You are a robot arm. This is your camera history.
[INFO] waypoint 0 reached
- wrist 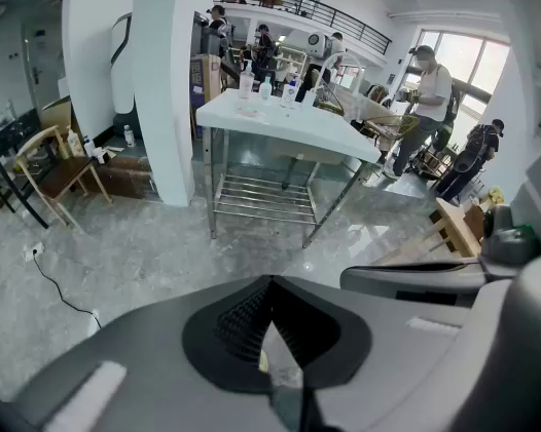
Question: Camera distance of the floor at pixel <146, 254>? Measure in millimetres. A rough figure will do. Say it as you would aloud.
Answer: eight hundred fifty-six millimetres

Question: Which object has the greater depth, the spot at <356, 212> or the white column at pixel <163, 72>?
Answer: the spot at <356, 212>

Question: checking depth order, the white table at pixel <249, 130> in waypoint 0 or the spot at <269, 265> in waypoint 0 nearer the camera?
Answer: the white table at pixel <249, 130> in waypoint 0

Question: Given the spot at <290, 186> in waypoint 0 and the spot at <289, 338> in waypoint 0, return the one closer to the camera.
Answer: the spot at <289, 338> in waypoint 0

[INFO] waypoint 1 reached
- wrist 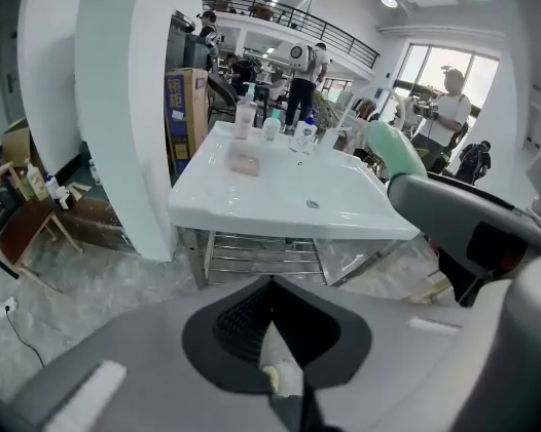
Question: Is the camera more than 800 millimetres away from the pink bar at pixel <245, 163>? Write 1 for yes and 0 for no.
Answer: 0

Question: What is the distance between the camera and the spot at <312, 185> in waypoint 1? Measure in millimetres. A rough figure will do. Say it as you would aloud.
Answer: six hundred seventy-one millimetres

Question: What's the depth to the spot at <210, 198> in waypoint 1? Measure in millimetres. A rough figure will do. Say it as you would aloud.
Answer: two hundred seventy-four millimetres

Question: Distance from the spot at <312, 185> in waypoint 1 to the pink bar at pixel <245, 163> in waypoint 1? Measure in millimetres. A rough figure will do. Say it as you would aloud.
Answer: three hundred thirty-seven millimetres

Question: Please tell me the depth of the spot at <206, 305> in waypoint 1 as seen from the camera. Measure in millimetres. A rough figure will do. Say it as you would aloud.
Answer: sixty-seven millimetres

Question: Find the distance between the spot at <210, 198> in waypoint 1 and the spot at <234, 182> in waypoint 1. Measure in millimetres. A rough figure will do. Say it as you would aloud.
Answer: one hundred forty-eight millimetres

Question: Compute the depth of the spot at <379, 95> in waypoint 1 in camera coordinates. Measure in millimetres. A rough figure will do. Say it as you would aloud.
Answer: three thousand seven hundred forty-eight millimetres

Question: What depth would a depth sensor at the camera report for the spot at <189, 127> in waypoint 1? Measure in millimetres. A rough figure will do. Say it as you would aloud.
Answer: seven hundred seventy-nine millimetres

